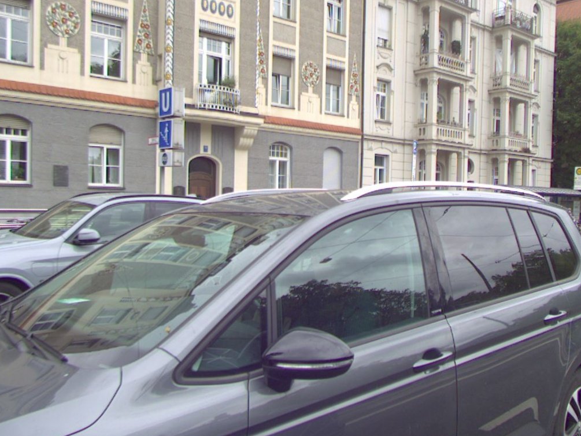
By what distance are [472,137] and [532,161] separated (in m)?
5.36

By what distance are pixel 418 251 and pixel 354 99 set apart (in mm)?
24584

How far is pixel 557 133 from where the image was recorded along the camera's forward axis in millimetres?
49578

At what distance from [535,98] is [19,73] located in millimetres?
33953

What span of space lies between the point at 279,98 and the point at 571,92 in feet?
86.8

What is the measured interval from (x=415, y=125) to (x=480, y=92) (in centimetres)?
702

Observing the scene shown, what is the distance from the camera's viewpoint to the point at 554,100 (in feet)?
137

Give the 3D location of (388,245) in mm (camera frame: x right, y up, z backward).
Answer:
(463, -126, -2705)

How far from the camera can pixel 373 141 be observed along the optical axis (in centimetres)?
2934

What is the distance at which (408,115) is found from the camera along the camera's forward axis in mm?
31092

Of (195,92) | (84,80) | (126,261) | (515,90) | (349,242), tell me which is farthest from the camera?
(515,90)

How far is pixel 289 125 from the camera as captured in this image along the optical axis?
2555cm

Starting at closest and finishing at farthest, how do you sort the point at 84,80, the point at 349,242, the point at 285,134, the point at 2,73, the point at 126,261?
the point at 349,242 < the point at 126,261 < the point at 2,73 < the point at 84,80 < the point at 285,134

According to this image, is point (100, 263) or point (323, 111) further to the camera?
point (323, 111)

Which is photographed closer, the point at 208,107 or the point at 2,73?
the point at 2,73

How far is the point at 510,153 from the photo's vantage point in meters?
35.8

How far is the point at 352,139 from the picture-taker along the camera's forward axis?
2842 centimetres

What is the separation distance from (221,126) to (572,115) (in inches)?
1142

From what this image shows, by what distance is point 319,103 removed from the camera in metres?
26.8

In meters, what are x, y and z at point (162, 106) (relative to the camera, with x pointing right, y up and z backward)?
(-3.28, 2.76, -14.72)

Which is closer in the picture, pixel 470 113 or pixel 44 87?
pixel 44 87

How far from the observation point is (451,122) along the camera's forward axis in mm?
31682

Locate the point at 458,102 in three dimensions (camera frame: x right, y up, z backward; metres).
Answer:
(10.00, 6.62, -34.02)
